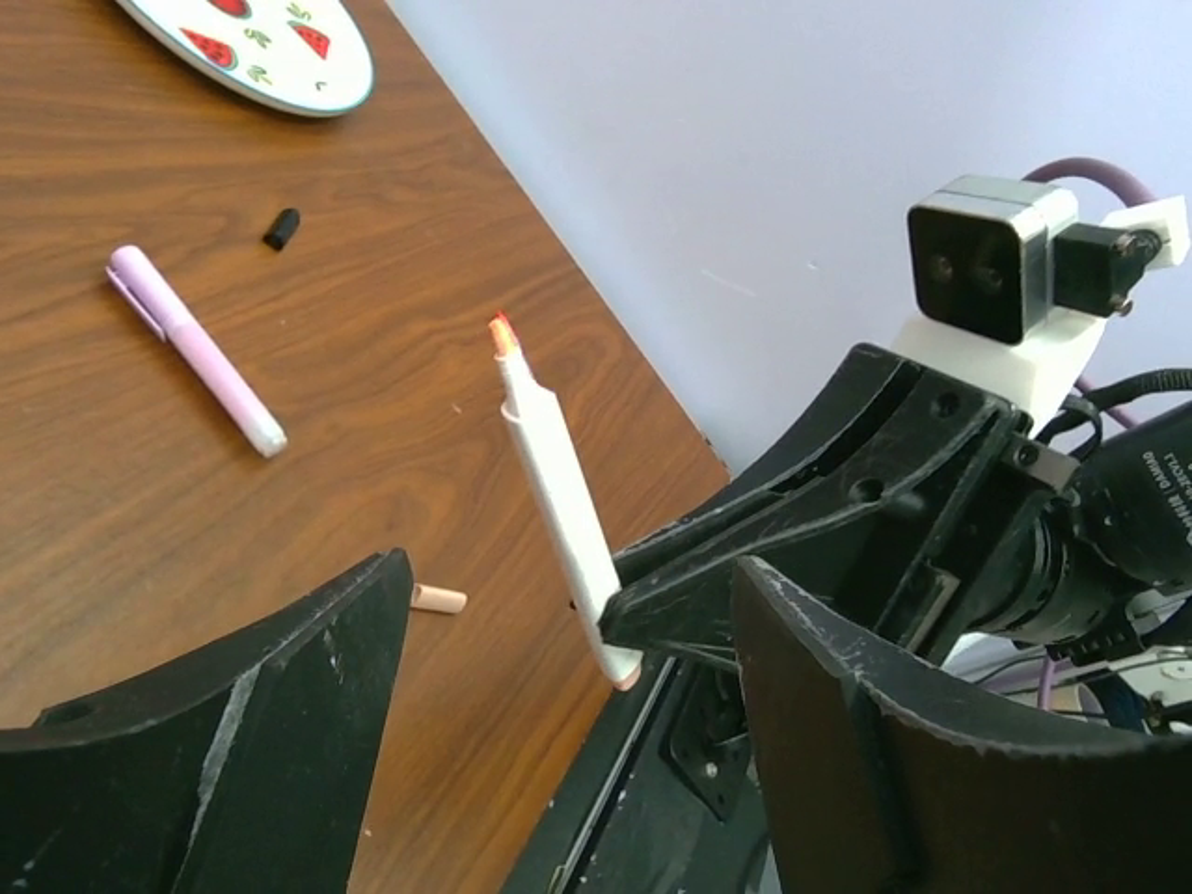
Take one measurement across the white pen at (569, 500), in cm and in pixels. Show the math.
Actual size ~ 1.1 cm
Edge pixels: (543, 510), (588, 493)
Size in the image = sqrt((588 - 543)**2 + (510 - 493)**2) = 48 px
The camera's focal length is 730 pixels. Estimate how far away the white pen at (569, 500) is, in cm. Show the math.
Distance = focal length * actual size / size in the image = 730 * 1.1 / 48 = 16.7 cm
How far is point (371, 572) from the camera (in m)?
0.13
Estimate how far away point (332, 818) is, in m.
0.11
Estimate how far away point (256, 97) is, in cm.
46.6
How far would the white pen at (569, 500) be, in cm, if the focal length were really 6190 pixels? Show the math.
Distance = focal length * actual size / size in the image = 6190 * 1.1 / 48 = 141.9 cm
